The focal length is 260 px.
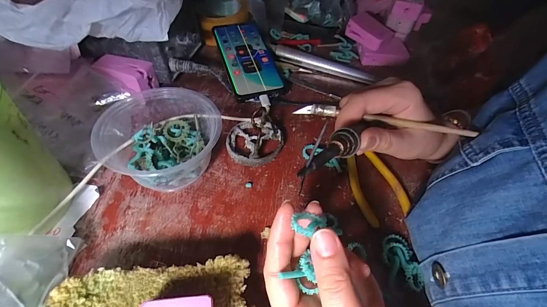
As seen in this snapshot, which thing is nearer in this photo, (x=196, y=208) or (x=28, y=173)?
(x=28, y=173)

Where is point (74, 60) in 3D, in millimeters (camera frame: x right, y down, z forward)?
(-250, -117, 332)

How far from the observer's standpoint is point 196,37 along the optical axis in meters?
0.369

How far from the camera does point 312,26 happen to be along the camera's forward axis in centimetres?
48.7

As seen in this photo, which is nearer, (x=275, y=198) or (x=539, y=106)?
(x=539, y=106)

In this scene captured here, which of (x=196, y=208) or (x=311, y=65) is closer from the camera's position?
(x=196, y=208)

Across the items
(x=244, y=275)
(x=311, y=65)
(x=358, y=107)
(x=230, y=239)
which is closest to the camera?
(x=244, y=275)

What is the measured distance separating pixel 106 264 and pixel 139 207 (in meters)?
0.058

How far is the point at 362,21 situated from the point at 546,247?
1.367 ft

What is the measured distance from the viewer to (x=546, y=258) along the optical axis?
0.148 m

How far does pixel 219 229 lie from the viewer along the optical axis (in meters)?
0.257

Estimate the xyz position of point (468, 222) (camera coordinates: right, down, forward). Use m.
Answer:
(0.138, 0.049, 0.186)

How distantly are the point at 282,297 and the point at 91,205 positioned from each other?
0.212 metres

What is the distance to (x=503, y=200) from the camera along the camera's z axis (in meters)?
0.178

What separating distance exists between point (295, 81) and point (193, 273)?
0.316m

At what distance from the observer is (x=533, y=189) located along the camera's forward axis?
0.555 feet

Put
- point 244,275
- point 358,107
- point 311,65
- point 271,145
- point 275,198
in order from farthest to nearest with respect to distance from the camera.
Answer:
1. point 311,65
2. point 271,145
3. point 275,198
4. point 358,107
5. point 244,275

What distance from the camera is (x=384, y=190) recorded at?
0.977 ft

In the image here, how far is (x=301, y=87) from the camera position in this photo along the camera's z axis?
41.4 centimetres

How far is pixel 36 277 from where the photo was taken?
0.191 metres

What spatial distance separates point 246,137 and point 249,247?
5.25 inches

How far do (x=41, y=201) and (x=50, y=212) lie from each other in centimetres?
1.6

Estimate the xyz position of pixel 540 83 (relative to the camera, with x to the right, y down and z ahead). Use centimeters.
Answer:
(20.6, -5.4, 20.3)
